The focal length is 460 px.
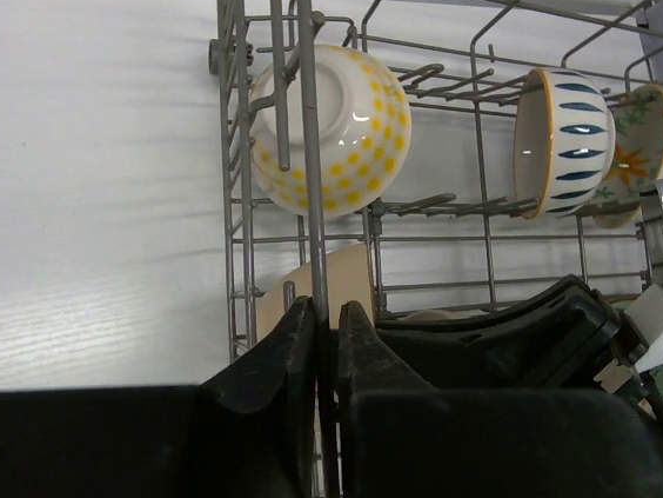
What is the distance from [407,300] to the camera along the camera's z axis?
0.39m

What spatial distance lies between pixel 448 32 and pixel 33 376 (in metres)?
0.45

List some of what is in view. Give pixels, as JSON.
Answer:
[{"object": "grey wire dish rack", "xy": [310, 224]}]

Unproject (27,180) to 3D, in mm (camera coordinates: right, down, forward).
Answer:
(-209, -47, 324)

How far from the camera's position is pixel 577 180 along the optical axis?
283 mm

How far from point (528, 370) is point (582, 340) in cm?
2.2

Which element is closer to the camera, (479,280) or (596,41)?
(479,280)

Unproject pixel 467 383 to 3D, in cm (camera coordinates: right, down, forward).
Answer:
(5.3, 5.3, 17.6)

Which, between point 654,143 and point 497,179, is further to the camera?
point 497,179

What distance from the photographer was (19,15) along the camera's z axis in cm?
33.6

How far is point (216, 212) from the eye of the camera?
360mm

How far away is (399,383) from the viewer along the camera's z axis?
0.08 m

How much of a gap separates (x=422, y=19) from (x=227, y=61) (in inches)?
8.15

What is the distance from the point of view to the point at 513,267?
0.41 m

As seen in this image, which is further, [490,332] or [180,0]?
[180,0]

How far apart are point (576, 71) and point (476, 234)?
0.754ft

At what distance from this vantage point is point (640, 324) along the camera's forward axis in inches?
6.24

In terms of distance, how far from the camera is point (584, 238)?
1.433 ft
